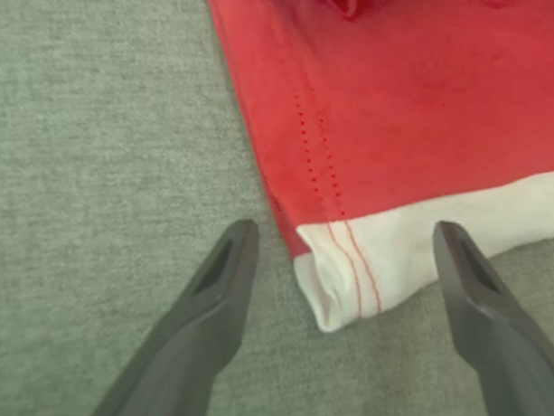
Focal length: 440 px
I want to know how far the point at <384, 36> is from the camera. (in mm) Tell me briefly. I'd say 130 mm.
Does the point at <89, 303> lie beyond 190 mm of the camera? Nope
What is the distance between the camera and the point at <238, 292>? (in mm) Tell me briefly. Looks like 88 mm.
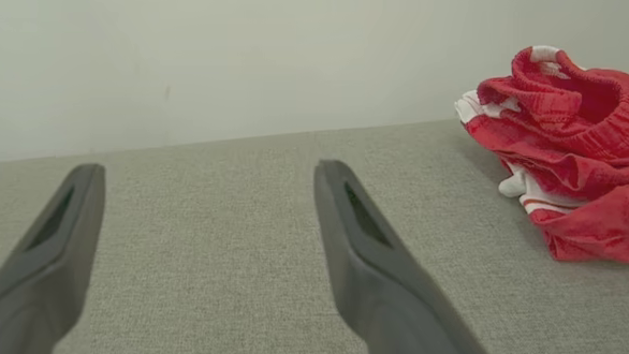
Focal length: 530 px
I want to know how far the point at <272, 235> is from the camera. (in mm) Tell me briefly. I'd say 340 mm.
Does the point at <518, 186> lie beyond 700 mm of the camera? Nope
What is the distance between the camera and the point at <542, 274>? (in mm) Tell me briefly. Looks like 306 mm.
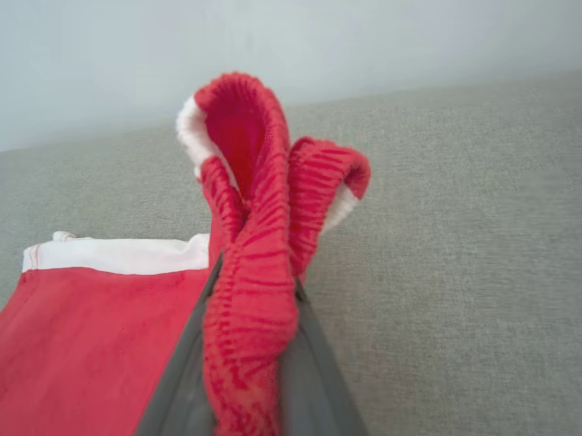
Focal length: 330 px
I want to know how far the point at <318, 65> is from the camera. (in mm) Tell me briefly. I'd say 453 mm.
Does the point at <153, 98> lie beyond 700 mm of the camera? Nope
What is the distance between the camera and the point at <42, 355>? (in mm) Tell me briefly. Looks like 189 mm.
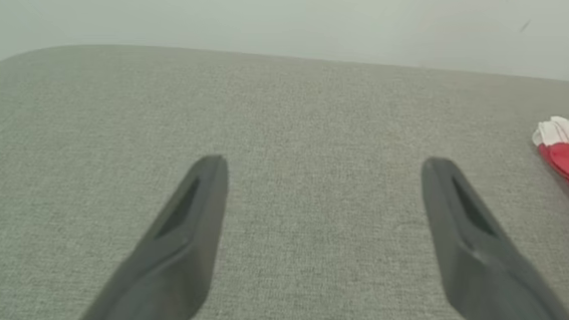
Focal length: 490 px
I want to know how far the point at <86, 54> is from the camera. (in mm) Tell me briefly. I'd say 470 mm.
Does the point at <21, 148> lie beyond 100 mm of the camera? Yep
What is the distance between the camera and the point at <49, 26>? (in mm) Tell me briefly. Looks like 658 mm.
